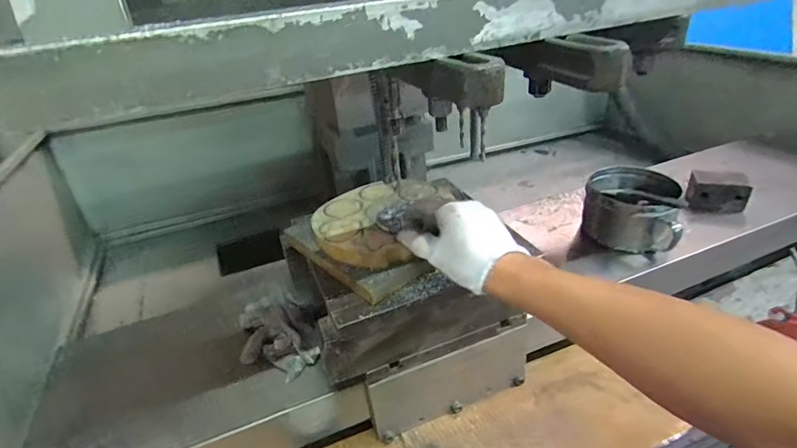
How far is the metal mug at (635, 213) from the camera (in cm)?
74.3
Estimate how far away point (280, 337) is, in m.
0.557
